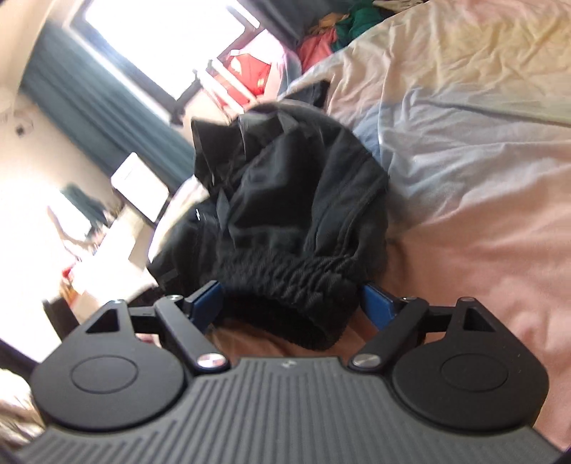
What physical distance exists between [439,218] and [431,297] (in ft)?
0.237

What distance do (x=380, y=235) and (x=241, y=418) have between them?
0.498 ft

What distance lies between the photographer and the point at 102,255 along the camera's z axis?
4.059 feet

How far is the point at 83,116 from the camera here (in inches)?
61.60

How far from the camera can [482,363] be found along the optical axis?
46 millimetres

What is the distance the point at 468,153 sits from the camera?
21.9 cm

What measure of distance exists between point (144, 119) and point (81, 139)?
27.30 inches

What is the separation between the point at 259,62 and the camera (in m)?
1.260

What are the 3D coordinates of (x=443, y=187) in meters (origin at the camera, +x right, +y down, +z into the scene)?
(0.144, -0.032, 0.220)

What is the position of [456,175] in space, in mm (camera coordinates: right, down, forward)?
(158, -44, 216)

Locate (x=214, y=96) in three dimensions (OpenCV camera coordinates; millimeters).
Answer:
(-409, -671, 1268)

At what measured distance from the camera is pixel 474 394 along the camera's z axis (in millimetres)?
38

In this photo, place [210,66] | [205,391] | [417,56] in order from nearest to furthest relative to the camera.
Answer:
[205,391]
[417,56]
[210,66]

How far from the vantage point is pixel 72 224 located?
1413mm

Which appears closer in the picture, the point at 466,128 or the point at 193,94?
the point at 466,128

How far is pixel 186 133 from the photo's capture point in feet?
6.003

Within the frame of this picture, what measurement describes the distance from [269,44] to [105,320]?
1770mm

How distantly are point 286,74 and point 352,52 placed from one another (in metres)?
0.827

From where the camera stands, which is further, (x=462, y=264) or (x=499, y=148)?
(x=499, y=148)

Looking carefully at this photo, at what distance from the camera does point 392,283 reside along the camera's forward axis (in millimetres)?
208

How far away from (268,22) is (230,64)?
33.5cm

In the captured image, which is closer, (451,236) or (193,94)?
(451,236)

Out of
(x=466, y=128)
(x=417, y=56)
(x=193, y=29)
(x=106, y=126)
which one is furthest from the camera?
(x=106, y=126)
